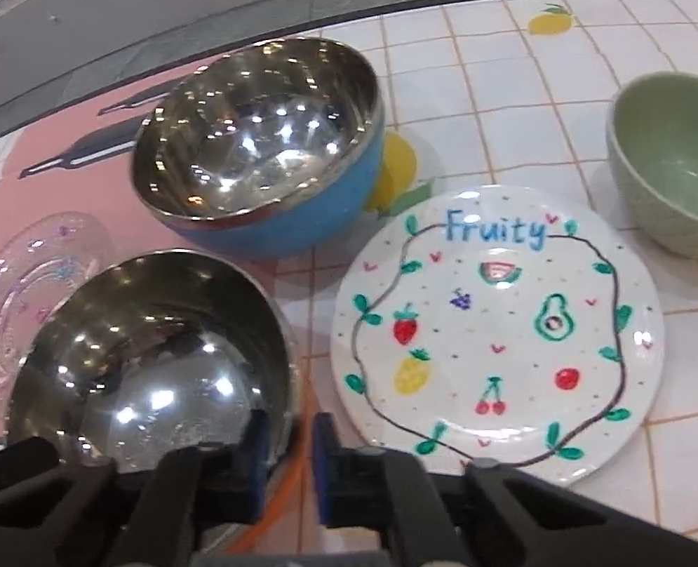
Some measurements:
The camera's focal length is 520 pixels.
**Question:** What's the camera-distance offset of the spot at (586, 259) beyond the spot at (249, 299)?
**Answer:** approximately 47 mm

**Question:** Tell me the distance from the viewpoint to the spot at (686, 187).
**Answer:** approximately 233 mm

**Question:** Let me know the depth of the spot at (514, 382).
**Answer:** approximately 211 mm

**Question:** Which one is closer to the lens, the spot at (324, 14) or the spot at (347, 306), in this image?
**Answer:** the spot at (347, 306)

